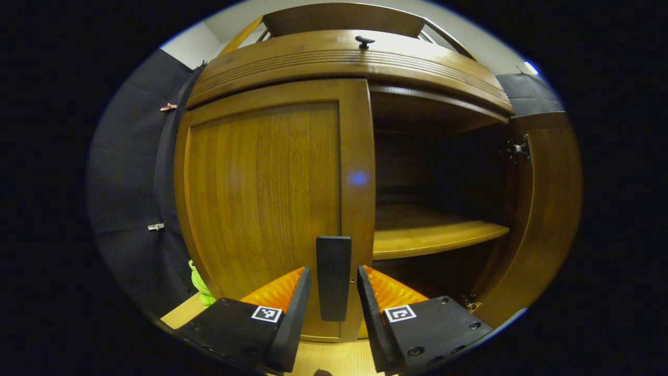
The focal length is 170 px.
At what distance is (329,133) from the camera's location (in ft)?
0.517

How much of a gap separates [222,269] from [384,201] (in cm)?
46.9

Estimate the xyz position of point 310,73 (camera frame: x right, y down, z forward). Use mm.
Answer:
(-26, -155, 147)

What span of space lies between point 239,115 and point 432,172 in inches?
21.09

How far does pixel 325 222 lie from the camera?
169 mm

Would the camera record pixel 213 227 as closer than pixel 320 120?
No

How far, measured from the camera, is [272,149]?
162mm

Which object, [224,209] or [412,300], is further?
[224,209]

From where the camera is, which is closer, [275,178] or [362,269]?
[362,269]

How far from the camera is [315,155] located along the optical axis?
0.161 meters

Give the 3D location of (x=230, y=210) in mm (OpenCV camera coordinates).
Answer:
(-123, 27, 173)

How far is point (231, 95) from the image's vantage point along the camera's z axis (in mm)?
160

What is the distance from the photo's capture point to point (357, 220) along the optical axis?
0.543ft

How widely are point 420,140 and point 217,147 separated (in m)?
0.551

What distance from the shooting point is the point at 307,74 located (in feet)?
0.489

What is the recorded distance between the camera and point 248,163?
165 millimetres

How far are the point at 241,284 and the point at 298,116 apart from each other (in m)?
0.271
